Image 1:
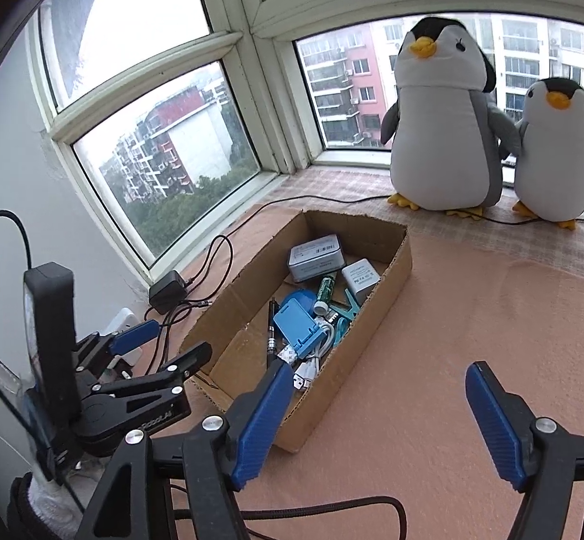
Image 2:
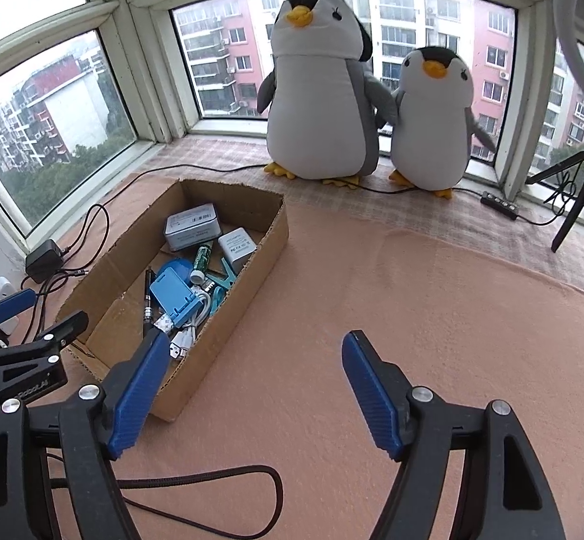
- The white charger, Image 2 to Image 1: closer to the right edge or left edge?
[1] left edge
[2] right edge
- 2
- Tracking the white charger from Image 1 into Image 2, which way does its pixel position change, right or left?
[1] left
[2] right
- 1
